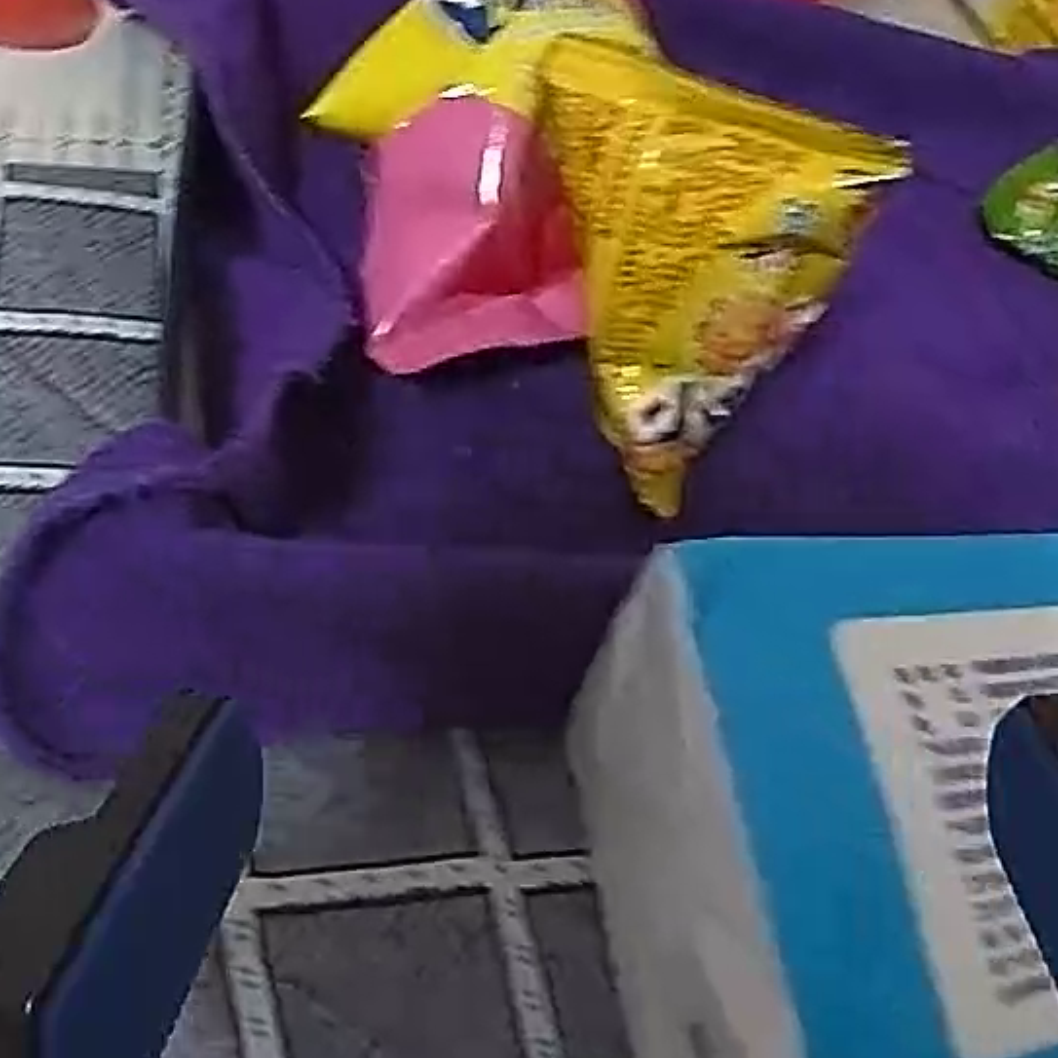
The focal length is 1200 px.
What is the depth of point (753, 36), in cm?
34.1
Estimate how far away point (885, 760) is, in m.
0.148
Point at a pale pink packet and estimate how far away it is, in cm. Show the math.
Position in the image: (466, 209)
Opposite edges: (432, 101), (483, 349)
Span in pixels = sqrt((483 - 432)^2 + (349 - 101)^2) = 253 px
Physical span: about 5.0 cm
Depth = focal length * physical span / span in pixels = 1200 * 5.0 / 253 = 23.7 cm
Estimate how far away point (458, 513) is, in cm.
22.1
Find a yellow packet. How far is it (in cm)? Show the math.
Position in the image: (716, 209)
Opposite edges: (609, 439), (734, 89)
Span in pixels = sqrt((734 - 609)^2 + (439 - 89)^2) = 372 px
Physical span: about 7.1 cm
Depth = focal length * physical span / span in pixels = 1200 * 7.1 / 372 = 22.9 cm
